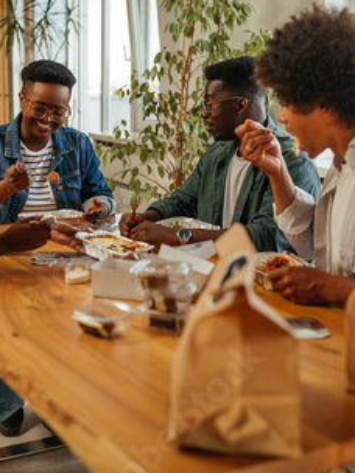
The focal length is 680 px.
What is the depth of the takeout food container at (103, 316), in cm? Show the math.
Edges: (72, 313), (133, 313)
True size ≈ 12.1 cm
Apparent size = 133 − 72 = 61 px
Depth = focal length × true size ÷ apparent size = 680 × 12.1 ÷ 61 = 134.9 cm
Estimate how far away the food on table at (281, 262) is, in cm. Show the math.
Edges: (256, 265), (310, 265)
True size ≈ 13.6 cm
Apparent size = 310 − 256 = 54 px
Depth = focal length × true size ÷ apparent size = 680 × 13.6 ÷ 54 = 171.3 cm
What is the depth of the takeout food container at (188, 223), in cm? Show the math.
Edges: (159, 224), (218, 226)
True size ≈ 20.9 cm
Apparent size = √((218 − 159)² + (226 − 224)²) = 59 px
Depth = focal length × true size ÷ apparent size = 680 × 20.9 ÷ 59 = 240.9 cm
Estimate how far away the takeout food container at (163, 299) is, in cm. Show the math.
Edges: (163, 258), (163, 329)
True size ≈ 14.0 cm
Apparent size = 329 − 258 = 71 px
Depth = focal length × true size ÷ apparent size = 680 × 14.0 ÷ 71 = 134.1 cm
